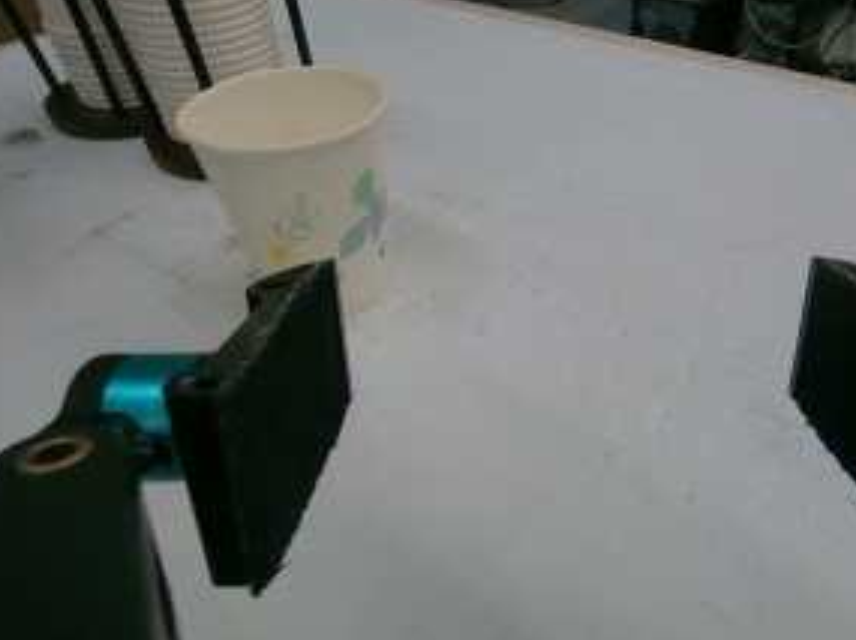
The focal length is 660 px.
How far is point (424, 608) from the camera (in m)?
0.179
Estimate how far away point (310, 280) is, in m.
0.100
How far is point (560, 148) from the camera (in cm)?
37.1
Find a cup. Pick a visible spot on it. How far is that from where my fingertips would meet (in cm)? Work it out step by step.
Where the fingertips would meet: pixel (570, 374), depth ≈ 11.2 cm
Cup: pixel (292, 169), depth ≈ 21.4 cm
Forward = object depth - fingertip depth = 21.4 - 11.2 = 10.2 cm
Right of the fingertips ≈ -8.3 cm
Down from the fingertips ≈ -6.1 cm
Straight-line distance = sqrt(forward^2 + right^2 + down^2) = sqrt(10.2^2 + (-8.3)^2 + (-6.1)^2) = 14.5 cm
